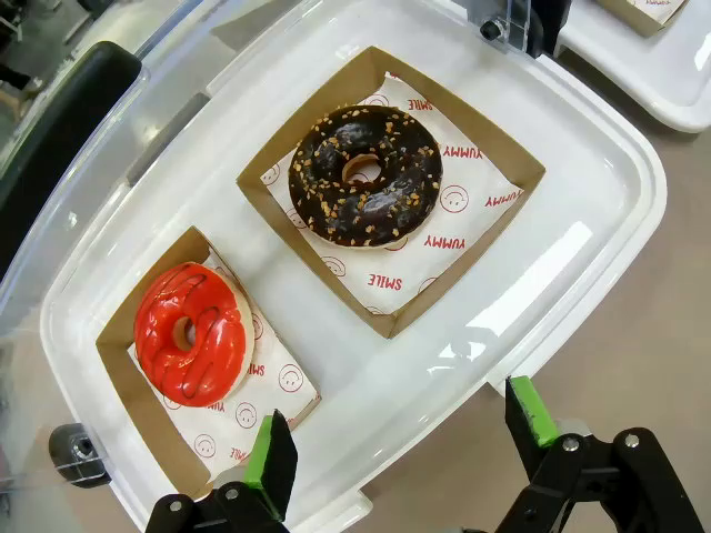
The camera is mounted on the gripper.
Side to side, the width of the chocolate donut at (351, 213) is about 91mm.
